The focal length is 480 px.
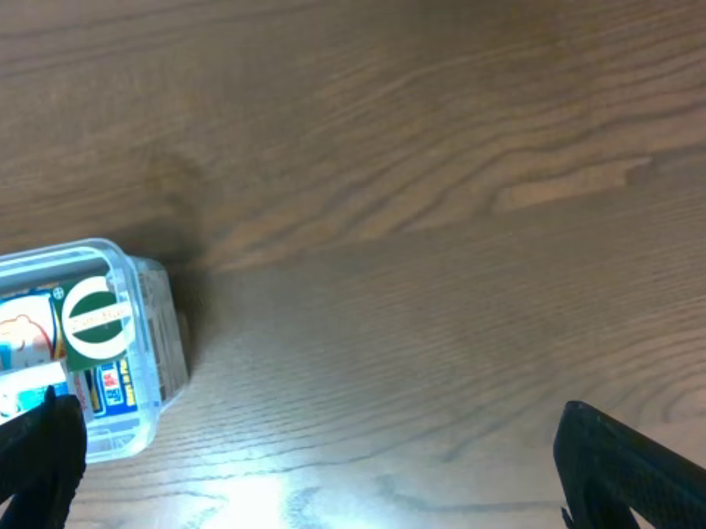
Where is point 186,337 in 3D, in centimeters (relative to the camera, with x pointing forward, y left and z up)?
(37.4, 13.4, -5.8)

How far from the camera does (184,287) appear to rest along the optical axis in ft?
1.23

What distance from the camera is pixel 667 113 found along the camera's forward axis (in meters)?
0.37

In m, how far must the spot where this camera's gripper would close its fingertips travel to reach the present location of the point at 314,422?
0.29

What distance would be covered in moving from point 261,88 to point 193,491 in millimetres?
326

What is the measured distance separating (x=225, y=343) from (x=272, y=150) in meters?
0.16

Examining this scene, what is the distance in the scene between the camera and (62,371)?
0.30 meters

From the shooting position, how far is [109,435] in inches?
12.48

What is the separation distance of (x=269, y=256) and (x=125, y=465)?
207 mm

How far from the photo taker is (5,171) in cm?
37.7

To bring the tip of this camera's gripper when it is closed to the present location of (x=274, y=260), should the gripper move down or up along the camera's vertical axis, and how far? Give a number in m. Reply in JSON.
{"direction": "up", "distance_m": 0.037}

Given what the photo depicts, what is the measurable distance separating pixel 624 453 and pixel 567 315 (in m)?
0.31

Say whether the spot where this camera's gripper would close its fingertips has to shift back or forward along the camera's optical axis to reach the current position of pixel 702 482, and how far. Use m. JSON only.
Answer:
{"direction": "back", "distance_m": 0.027}

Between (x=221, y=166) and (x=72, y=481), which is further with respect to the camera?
(x=221, y=166)

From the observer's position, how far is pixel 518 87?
37.0 centimetres

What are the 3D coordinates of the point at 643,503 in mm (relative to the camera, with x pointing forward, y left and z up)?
(75, -44, -36)

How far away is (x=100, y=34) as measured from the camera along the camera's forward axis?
0.38m

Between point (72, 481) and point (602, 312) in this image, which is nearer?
point (72, 481)

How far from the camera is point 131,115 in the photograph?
37.6 centimetres

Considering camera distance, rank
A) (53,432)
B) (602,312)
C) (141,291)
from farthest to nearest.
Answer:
(602,312)
(141,291)
(53,432)

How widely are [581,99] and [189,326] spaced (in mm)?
350

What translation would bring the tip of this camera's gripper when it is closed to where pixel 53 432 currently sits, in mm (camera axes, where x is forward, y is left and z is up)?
(-14, 46, 4)

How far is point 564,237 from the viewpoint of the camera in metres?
0.37

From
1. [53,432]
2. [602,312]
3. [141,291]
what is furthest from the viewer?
[602,312]

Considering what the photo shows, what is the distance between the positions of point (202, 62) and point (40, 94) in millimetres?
141

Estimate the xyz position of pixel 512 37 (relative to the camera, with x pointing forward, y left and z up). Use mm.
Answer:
(371, -121, 173)

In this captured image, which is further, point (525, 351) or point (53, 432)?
point (525, 351)
